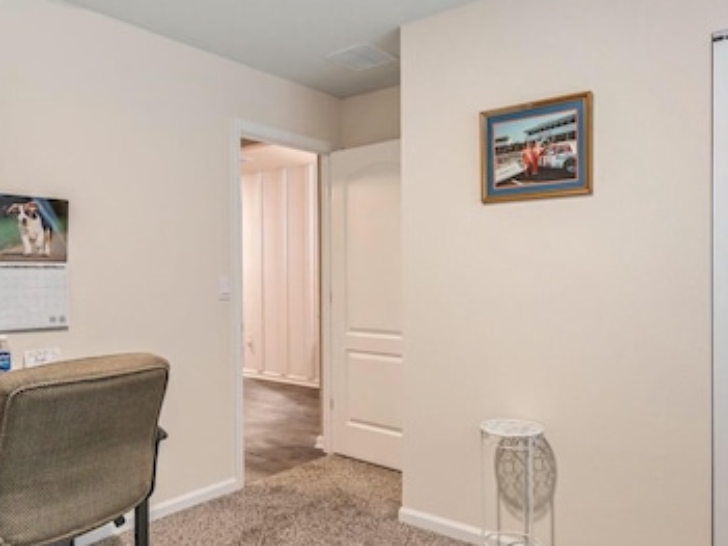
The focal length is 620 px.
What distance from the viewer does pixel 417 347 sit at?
10.3 ft

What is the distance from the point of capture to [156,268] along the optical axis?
10.6 ft

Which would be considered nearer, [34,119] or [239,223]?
[34,119]

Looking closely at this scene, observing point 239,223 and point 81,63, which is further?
point 239,223

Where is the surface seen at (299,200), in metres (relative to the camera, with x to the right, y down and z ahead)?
(-0.75, -0.80, 7.09)

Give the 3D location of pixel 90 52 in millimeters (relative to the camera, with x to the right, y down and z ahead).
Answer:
(-1316, -1041, 2993)

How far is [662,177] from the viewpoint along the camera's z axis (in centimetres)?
249

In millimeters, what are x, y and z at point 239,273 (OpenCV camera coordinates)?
(-757, 9, 3697)

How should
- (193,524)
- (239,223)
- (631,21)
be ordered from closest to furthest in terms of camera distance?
(631,21), (193,524), (239,223)

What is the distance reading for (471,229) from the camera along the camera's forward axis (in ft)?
9.82

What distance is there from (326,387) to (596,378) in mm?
2223

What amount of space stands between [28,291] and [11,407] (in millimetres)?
1207

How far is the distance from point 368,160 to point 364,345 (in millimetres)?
1232

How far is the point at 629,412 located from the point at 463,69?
172cm

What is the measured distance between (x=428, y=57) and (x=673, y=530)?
2.38 meters

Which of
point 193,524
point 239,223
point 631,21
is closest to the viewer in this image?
point 631,21

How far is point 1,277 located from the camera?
2.60 metres

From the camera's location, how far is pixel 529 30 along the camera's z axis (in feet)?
9.32

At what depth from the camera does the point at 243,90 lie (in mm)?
3765

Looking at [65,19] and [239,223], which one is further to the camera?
[239,223]

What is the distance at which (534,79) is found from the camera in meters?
2.82

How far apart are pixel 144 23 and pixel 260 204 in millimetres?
4381

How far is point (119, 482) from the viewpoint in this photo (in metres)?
1.97
